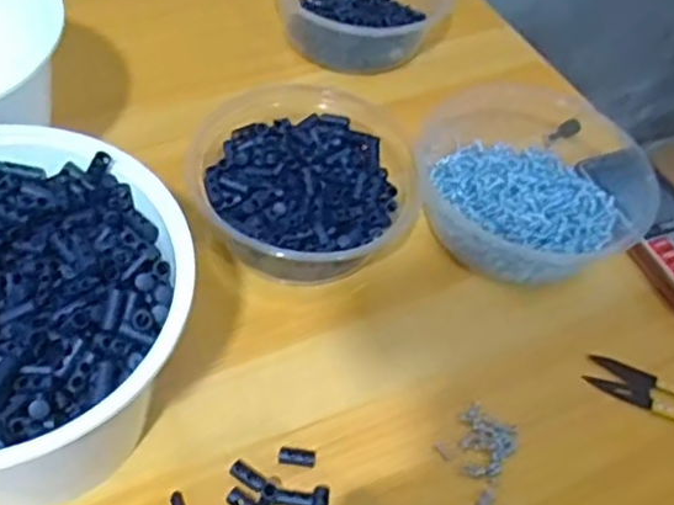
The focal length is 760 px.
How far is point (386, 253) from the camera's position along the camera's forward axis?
47.8 centimetres

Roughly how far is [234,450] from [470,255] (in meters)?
0.193

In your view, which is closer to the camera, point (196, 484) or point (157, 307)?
point (157, 307)

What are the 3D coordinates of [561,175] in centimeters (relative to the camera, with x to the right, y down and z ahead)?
(15.1, -5.2, 52.4)

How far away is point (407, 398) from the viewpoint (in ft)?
1.373

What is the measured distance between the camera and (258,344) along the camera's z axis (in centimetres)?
42.7

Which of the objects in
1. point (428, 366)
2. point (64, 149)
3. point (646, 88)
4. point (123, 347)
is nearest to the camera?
point (123, 347)

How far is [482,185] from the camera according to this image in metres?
0.515

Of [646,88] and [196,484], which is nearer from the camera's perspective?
[196,484]

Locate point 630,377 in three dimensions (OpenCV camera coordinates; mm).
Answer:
(168, 72, 450)

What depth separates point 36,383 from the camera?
308mm

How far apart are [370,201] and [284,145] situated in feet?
0.210

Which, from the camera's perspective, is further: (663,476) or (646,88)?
(646,88)

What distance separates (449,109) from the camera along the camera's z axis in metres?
0.527

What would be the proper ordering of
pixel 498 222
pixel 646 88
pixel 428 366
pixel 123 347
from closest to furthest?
pixel 123 347 < pixel 428 366 < pixel 498 222 < pixel 646 88

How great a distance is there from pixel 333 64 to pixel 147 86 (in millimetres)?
145

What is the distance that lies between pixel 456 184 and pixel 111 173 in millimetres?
244

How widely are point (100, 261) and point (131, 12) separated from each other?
1.102 ft

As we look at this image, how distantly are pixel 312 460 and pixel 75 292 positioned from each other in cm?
14.7

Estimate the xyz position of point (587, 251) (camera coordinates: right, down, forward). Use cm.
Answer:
(15.2, 0.0, 47.7)

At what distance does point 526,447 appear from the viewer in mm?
413

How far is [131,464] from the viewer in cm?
37.9

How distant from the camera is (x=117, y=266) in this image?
0.331m
